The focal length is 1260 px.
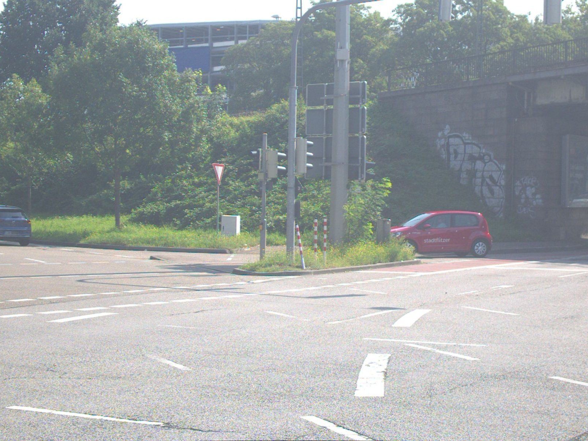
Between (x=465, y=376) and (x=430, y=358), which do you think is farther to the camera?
(x=430, y=358)

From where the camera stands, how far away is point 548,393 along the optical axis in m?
11.4

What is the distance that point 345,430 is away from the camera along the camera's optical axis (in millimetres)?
9228

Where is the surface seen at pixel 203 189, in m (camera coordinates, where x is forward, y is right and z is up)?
(53.68, -3.88, 1.29)

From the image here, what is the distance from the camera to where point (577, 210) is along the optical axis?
49715 millimetres

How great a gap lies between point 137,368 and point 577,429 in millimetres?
4950

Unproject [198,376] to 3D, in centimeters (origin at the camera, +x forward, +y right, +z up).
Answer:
(1203, -91, -148)

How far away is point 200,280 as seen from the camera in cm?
2656

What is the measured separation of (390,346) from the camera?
1480 centimetres

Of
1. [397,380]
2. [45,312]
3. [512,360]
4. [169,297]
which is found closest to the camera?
[397,380]

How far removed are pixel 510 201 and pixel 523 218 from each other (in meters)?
0.89

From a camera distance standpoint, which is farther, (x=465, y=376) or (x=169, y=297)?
(x=169, y=297)

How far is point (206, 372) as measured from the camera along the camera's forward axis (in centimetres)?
1242

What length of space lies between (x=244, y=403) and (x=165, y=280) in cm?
1639

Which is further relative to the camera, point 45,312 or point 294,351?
point 45,312

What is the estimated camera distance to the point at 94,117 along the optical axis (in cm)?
4921

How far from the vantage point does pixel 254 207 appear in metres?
49.0

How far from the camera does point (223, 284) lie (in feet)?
84.1

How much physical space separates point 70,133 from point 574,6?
27426mm

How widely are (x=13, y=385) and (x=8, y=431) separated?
242 cm

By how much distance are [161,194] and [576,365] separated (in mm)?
43821

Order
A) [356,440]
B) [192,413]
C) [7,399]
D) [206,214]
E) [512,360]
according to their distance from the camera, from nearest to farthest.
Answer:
[356,440] → [192,413] → [7,399] → [512,360] → [206,214]

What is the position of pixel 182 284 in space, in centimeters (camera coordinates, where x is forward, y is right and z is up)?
(2554, -226, -129)
